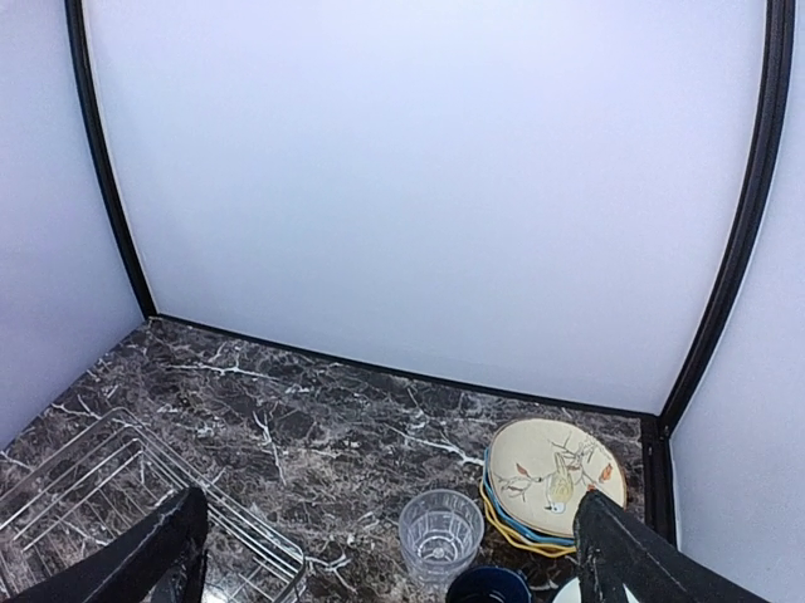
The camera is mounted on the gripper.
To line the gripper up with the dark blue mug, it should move 101mm right and 355mm down.
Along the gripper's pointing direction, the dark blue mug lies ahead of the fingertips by 160mm.
